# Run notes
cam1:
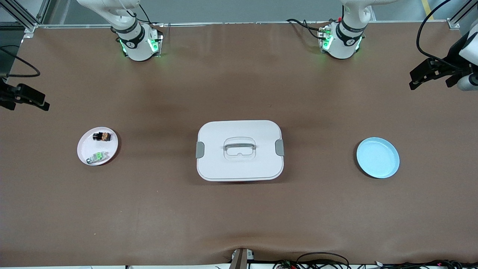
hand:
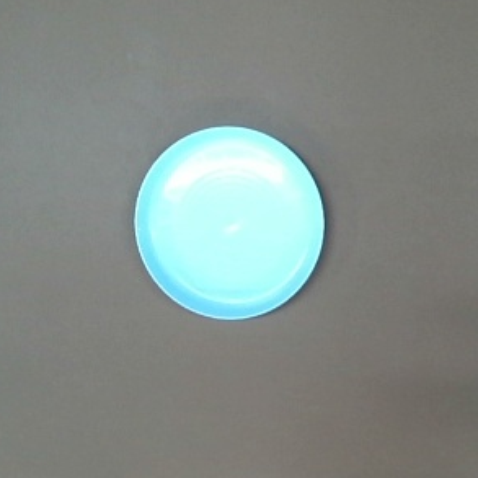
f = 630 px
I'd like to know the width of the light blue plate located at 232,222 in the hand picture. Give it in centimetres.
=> Around 18.5 centimeters.
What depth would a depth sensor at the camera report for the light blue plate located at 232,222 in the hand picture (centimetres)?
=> Around 62.2 centimeters.
